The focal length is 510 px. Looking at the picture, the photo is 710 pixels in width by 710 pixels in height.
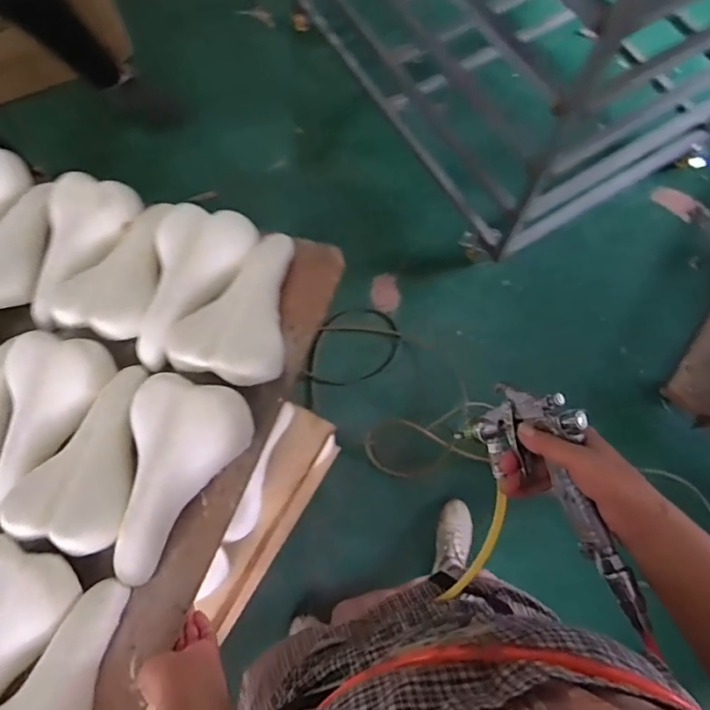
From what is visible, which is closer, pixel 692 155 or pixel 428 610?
pixel 428 610

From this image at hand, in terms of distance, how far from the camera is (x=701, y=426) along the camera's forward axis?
1.292 m

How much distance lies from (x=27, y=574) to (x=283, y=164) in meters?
1.524

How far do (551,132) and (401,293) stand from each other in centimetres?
58.1

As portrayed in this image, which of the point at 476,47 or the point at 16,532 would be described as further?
the point at 476,47

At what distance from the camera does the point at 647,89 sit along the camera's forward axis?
145.7cm

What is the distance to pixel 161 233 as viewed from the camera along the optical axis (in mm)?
766

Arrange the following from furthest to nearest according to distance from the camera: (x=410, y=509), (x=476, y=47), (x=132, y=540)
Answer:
(x=410, y=509)
(x=476, y=47)
(x=132, y=540)

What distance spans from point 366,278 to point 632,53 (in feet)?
3.211

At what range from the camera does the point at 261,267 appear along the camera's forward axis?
0.764 metres

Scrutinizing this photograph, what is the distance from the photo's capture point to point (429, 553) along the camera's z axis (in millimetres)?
1327

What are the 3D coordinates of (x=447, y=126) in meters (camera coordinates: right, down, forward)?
(0.239, -0.592, 1.330)

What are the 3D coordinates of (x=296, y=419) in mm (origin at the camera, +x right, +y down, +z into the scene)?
(-111, 123, 960)

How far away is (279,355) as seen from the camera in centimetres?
71.5

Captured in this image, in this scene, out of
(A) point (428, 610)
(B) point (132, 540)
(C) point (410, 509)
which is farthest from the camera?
(C) point (410, 509)

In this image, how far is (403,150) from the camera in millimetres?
1625

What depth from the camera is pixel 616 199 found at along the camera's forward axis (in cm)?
149.0

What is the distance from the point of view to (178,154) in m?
1.783

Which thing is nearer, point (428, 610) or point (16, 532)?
point (428, 610)

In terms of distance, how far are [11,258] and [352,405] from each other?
33.18 inches

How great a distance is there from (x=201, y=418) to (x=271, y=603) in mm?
860

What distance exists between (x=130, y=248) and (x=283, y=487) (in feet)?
1.610

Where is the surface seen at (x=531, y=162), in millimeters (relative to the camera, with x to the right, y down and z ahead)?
(375, -408, 1088)
